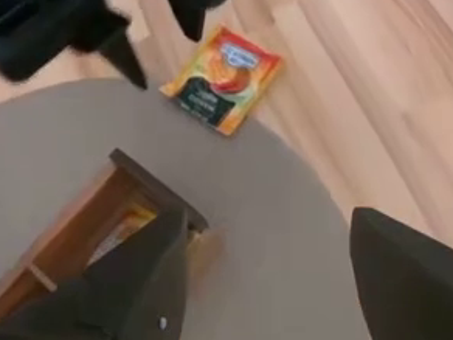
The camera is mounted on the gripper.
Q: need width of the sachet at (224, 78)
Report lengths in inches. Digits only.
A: 2.5
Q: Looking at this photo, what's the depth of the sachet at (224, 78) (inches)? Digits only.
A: 14.9
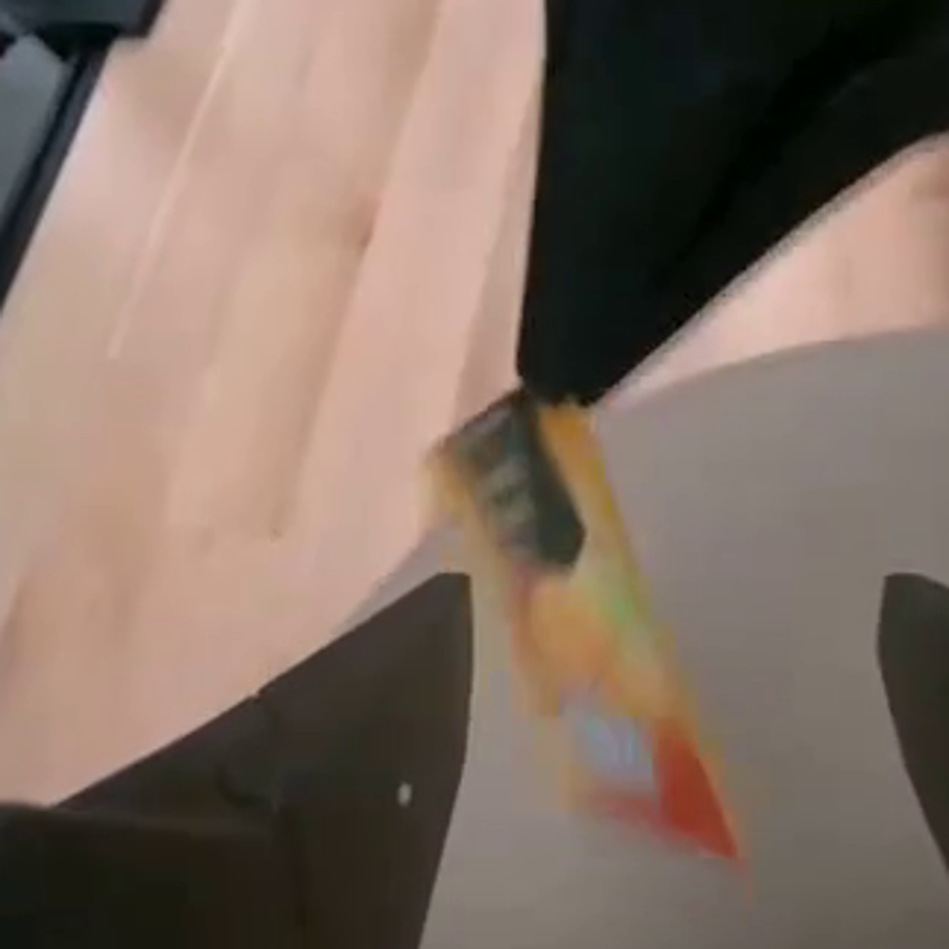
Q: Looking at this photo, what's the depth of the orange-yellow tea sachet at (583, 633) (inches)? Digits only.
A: 5.5
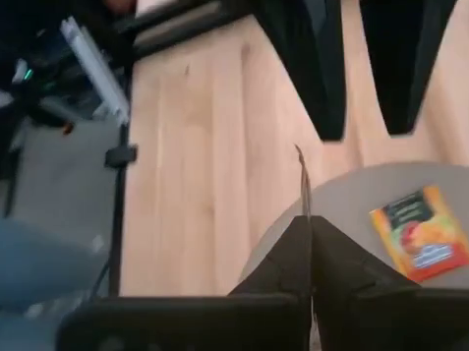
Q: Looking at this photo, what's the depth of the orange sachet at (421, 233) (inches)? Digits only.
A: 11.6
